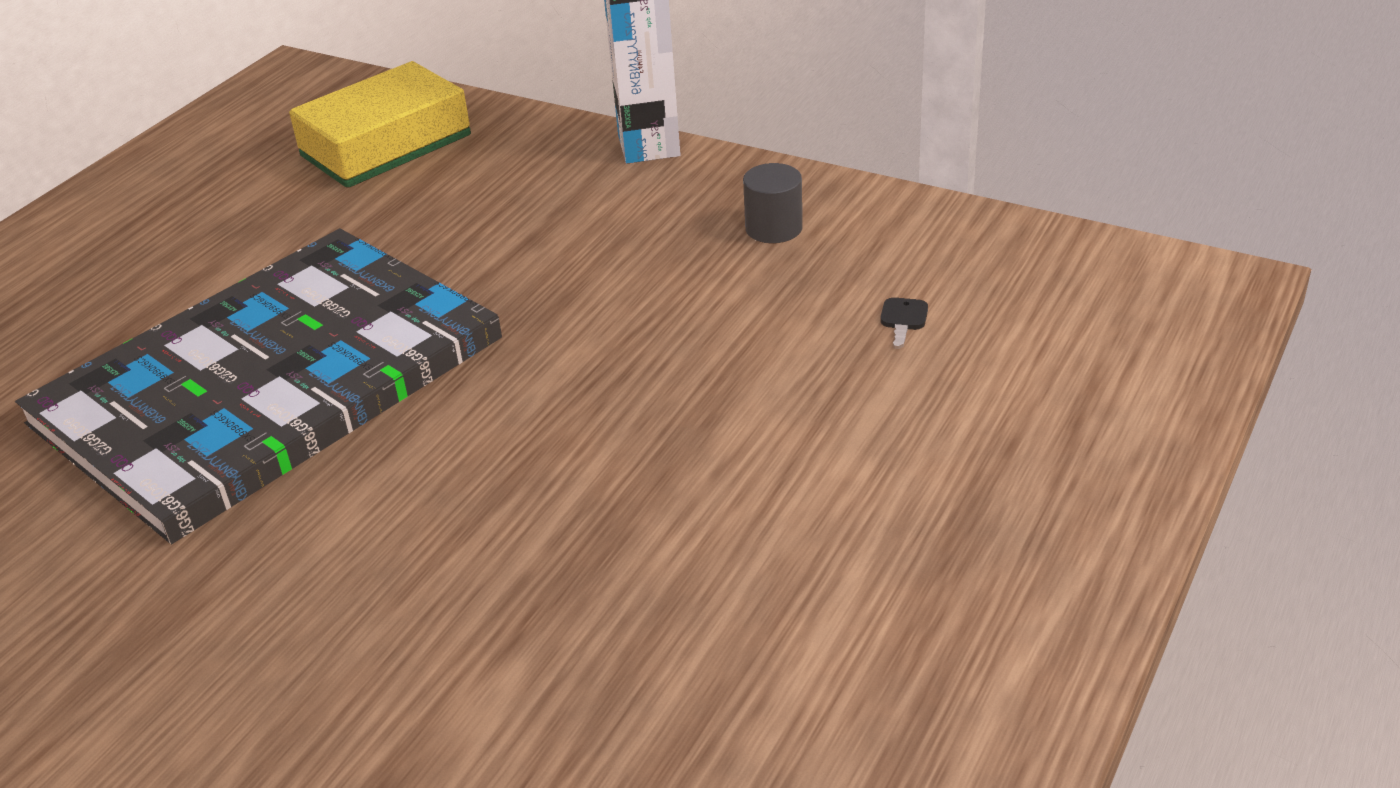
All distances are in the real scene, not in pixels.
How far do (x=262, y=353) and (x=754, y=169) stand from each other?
0.340m

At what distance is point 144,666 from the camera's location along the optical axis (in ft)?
2.450

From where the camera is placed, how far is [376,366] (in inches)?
35.44

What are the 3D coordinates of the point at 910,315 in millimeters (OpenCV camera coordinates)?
(130, -48, 933)

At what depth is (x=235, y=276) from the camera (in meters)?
1.018

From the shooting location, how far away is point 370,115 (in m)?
1.105

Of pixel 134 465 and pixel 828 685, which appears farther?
pixel 134 465

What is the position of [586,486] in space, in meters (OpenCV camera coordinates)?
(-0.062, 0.051, 0.832)

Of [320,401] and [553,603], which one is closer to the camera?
[553,603]

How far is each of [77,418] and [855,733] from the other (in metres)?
0.492

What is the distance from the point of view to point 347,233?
1019 millimetres

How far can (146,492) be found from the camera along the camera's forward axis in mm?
823

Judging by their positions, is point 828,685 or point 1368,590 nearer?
point 828,685

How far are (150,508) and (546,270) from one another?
1.006 ft

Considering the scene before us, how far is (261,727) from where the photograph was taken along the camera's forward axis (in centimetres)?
71.2

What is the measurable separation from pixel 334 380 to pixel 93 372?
152 mm

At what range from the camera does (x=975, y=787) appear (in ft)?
2.174
